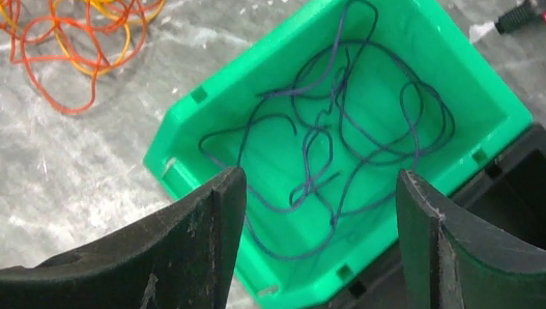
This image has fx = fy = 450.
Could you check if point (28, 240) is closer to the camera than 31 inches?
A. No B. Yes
B
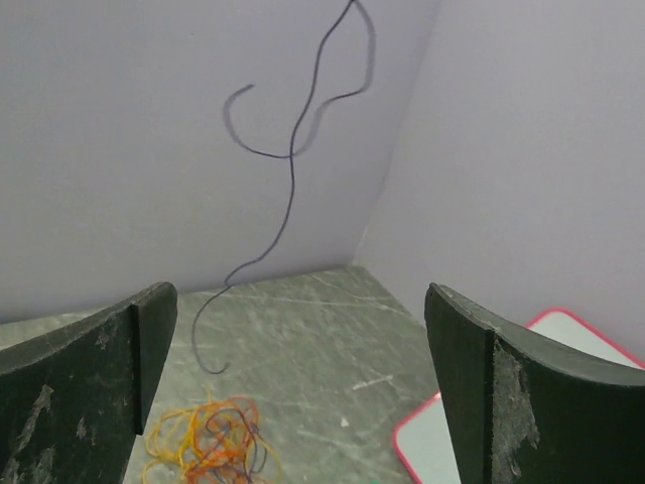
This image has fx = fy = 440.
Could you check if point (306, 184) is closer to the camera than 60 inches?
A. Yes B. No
A
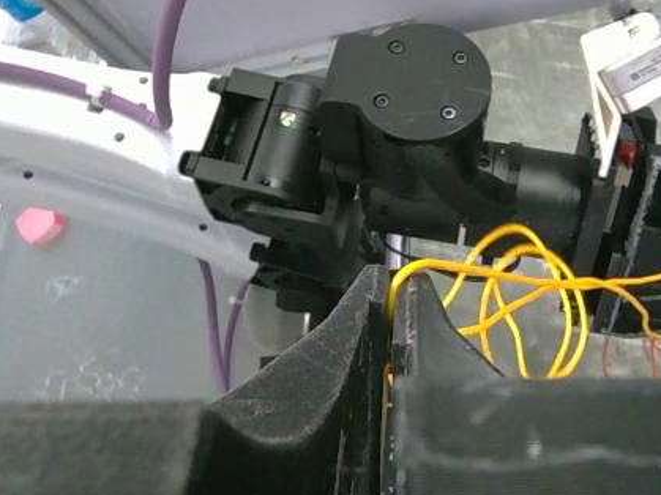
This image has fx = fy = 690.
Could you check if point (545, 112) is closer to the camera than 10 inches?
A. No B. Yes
A
